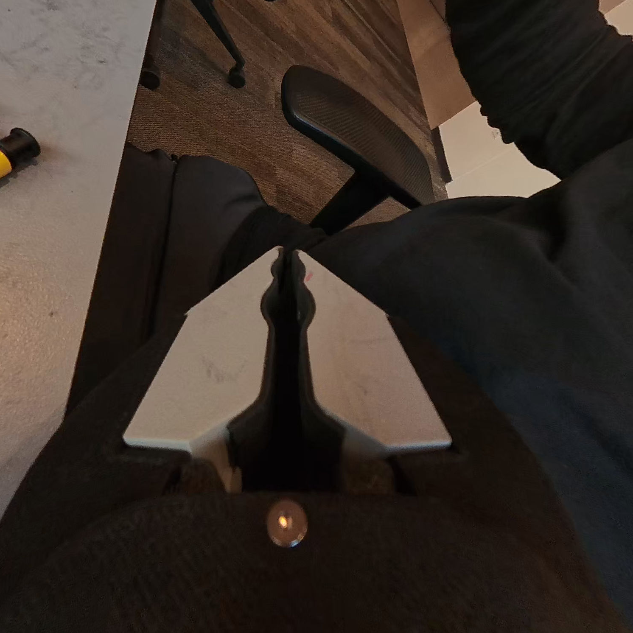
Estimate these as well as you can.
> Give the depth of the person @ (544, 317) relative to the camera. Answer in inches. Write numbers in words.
six inches
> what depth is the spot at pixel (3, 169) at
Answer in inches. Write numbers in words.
three inches
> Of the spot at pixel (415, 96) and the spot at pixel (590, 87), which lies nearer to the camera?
the spot at pixel (590, 87)
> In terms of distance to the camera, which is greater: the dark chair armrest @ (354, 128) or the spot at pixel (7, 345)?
the dark chair armrest @ (354, 128)
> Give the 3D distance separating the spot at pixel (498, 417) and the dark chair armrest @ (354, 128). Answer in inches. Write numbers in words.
twelve inches
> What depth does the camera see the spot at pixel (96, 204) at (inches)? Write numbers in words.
four inches
